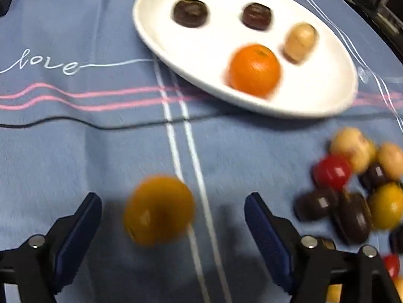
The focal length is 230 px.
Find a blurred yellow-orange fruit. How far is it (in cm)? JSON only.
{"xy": [159, 210], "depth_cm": 11.5}
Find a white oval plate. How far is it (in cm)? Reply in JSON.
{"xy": [304, 99], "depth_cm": 19.5}
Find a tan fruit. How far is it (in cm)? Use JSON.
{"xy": [300, 41], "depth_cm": 19.6}
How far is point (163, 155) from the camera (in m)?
0.162
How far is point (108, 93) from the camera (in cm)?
18.5
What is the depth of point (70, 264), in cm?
7.0
